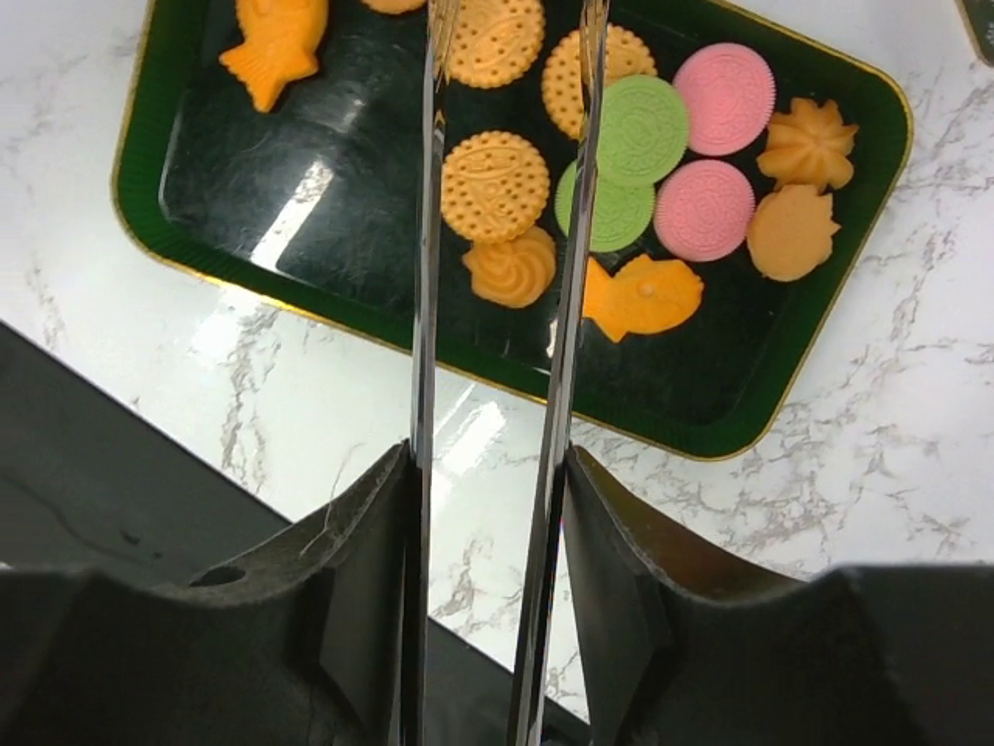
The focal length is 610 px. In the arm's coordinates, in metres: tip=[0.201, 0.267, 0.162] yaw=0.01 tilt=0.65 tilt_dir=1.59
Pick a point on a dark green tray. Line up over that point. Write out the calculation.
Dark green tray: pixel (264, 187)
Going straight down, the gripper lands at: (491, 353)
Error right in the image: about -0.103 m
Error up in the image: about 0.077 m
Image right, in the arm's axes = (cos(yaw), sin(yaw)) = (cos(0.01), sin(0.01)) = (1.000, 0.010)
Image up, in the arm's axes = (-sin(yaw), cos(yaw)) = (-0.010, 1.000)
Move = error right * image right + error up * image up = -0.103 * (1.000, 0.010) + 0.077 * (-0.010, 1.000) = (-0.104, 0.076) m
Goal = tip + move = (0.201, 0.267) + (-0.104, 0.076) = (0.097, 0.343) m
Distance to move = sqrt((-0.104)^2 + 0.076^2) = 0.129 m
Lined up to begin with (within 0.02 m)? 0.129 >= 0.02, so no
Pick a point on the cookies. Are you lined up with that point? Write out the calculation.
Cookies: pixel (494, 185)
Going straight down, the gripper lands at: (491, 353)
Error right in the image: about 0.002 m
Error up in the image: about 0.075 m
Image right, in the arm's axes = (cos(yaw), sin(yaw)) = (cos(0.01), sin(0.01)) = (1.000, 0.010)
Image up, in the arm's axes = (-sin(yaw), cos(yaw)) = (-0.010, 1.000)
Move = error right * image right + error up * image up = 0.002 * (1.000, 0.010) + 0.075 * (-0.010, 1.000) = (0.001, 0.075) m
Goal = tip + move = (0.201, 0.267) + (0.001, 0.075) = (0.202, 0.342) m
Distance to move = sqrt(0.001^2 + 0.075^2) = 0.075 m
Lined up (within 0.02 m)? 0.075 >= 0.02, so no
